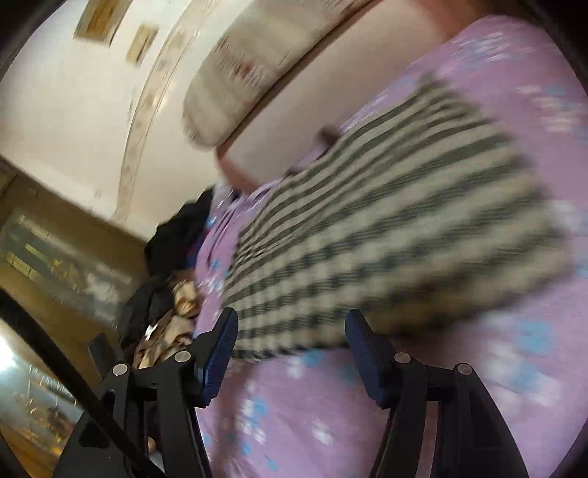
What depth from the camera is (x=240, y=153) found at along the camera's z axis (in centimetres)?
53.5

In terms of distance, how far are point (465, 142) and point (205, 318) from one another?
625mm

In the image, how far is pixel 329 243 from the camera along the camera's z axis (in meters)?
0.237

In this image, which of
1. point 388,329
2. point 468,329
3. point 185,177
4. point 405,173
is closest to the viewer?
point 468,329

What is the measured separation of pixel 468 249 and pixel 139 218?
1.495 metres

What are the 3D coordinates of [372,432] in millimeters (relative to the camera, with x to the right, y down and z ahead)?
(70, 154, 139)

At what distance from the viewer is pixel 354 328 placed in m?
0.098

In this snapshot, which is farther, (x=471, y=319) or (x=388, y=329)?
(x=388, y=329)

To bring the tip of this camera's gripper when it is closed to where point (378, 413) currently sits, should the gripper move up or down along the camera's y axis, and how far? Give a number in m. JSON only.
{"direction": "down", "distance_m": 0.100}

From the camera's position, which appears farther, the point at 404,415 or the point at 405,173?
the point at 405,173

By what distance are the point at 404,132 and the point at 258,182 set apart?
439 mm

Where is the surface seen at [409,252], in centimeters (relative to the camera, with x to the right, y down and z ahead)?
(10.3, 0.0, 17.7)

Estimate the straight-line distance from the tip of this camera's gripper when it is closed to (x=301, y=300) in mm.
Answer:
110

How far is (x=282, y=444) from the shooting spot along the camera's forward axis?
0.198 m

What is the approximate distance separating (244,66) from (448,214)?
0.493m

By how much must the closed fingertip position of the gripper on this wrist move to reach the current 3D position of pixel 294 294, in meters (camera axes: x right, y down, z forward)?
(0.004, 0.009, 0.118)

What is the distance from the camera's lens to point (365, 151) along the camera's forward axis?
26.1cm

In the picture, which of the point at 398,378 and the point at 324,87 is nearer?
the point at 398,378

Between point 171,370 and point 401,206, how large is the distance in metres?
0.216

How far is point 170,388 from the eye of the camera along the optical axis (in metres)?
0.056

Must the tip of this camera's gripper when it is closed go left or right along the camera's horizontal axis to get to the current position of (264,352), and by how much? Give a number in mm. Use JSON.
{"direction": "left", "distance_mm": 34}

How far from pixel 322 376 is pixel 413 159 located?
247mm

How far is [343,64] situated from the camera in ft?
1.059

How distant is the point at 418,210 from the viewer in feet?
0.583

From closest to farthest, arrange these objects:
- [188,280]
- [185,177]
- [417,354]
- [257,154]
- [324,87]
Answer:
[417,354]
[324,87]
[257,154]
[188,280]
[185,177]

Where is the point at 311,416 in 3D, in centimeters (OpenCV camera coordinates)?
(2.2, 17.5, 19.5)

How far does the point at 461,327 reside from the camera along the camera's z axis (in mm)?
124
